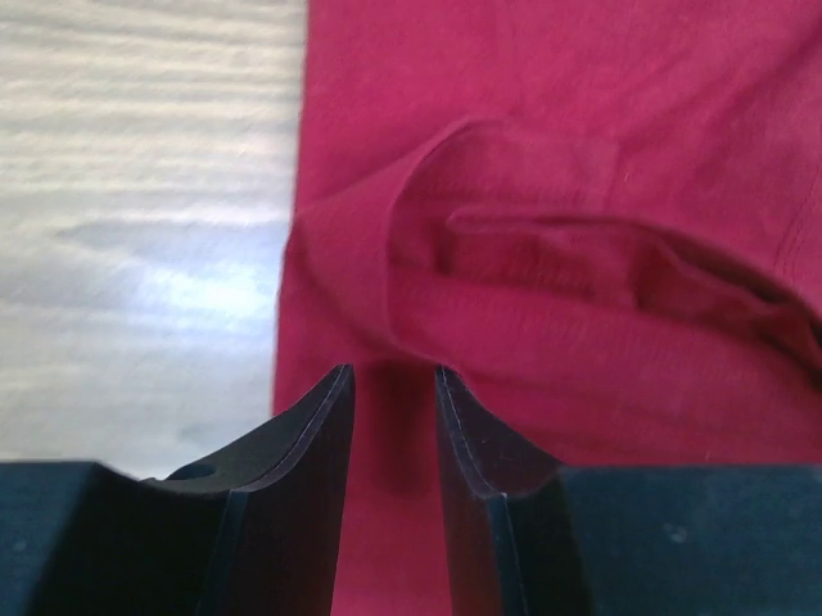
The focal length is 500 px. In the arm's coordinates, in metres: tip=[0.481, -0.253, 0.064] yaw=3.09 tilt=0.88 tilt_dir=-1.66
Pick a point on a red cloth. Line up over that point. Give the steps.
Red cloth: at (560, 198)
Going straight down, the gripper lands at: (392, 369)
Gap right in the image ~ 0.057 m
Gap up in the image ~ 0.058 m
Image right, in the arm's axes = (cos(yaw), sin(yaw)) = (cos(3.09), sin(3.09)) = (-0.999, 0.052)
Image up, in the arm's axes = (-sin(yaw), cos(yaw)) = (-0.052, -0.999)
Move = gap right * image right + gap up * image up = 0.057 * (-0.999, 0.052) + 0.058 * (-0.052, -0.999) = (-0.060, -0.055) m
Goal = tip + move = (0.481, -0.253) + (-0.060, -0.055) = (0.421, -0.308) m
Distance to move = sqrt((-0.060)**2 + (-0.055)**2) = 0.081 m
Lined up to begin with (within 0.02 m)? 0.081 >= 0.02, so no
